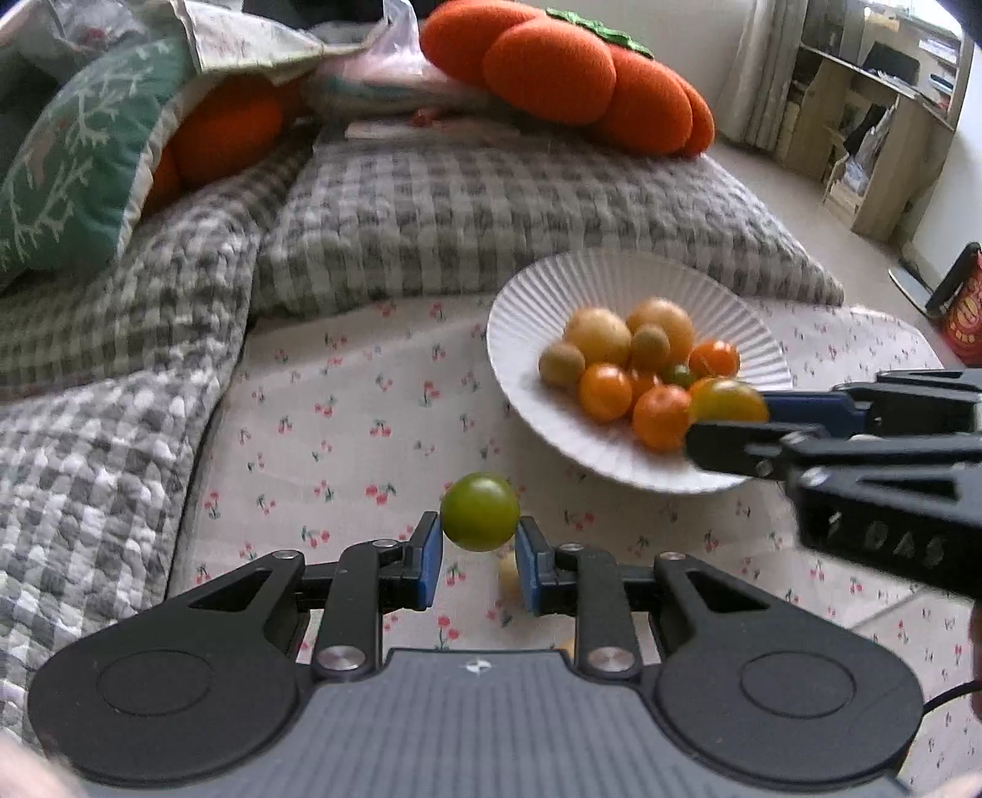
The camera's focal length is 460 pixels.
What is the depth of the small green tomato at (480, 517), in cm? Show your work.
Actual size: about 2.7 cm
Edges: (472, 472), (487, 551)
Size in pixels = sqrt((487 - 472)^2 + (551 - 472)^2) = 80 px
Distance from the camera = focal length * actual size / size in pixels = 460 * 2.7 / 80 = 15.5 cm
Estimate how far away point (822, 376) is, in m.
0.329
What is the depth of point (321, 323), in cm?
33.9
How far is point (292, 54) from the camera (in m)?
0.347
